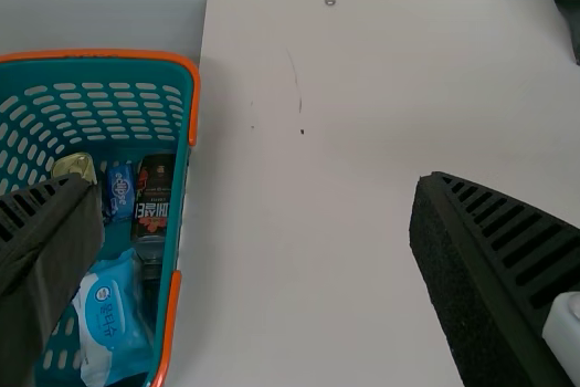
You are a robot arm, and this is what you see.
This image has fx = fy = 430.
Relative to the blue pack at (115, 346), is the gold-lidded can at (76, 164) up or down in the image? Up.
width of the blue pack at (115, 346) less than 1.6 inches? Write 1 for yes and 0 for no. 0
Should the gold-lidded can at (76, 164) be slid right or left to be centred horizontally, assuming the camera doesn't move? Right.
